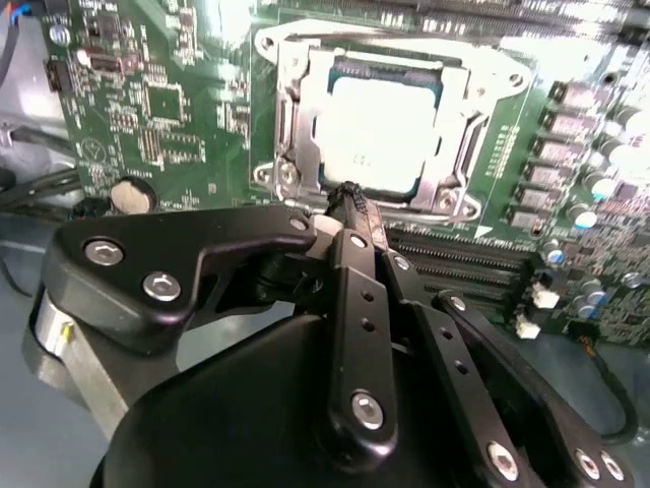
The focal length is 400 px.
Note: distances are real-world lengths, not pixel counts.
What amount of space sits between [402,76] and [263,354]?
0.118m

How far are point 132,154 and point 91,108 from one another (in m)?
0.026

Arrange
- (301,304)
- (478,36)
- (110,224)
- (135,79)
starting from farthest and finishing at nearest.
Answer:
(135,79), (478,36), (301,304), (110,224)

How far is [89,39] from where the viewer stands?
0.162 m

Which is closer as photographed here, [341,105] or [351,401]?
[351,401]

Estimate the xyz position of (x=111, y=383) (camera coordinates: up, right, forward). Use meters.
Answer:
(-0.024, -0.035, 0.066)

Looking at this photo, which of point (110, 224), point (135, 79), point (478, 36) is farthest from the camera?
point (135, 79)

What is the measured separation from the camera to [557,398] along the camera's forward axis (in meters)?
0.097

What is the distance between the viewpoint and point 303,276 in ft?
0.376

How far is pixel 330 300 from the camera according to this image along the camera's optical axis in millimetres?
96

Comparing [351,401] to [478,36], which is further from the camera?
[478,36]

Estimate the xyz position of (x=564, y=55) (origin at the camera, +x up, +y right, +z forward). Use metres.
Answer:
(0.066, 0.086, 0.142)

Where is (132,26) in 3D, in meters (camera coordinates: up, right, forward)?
(0.086, -0.077, 0.160)

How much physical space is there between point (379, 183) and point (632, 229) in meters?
0.113

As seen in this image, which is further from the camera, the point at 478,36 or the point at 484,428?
the point at 478,36

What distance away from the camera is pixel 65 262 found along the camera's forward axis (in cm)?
6.8

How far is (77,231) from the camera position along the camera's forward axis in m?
0.075

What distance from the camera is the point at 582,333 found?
20.8cm

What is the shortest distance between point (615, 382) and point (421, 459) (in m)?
0.160

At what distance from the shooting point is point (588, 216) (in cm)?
16.5

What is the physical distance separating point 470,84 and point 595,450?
0.395ft

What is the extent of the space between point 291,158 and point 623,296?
6.76 inches

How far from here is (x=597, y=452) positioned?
84mm
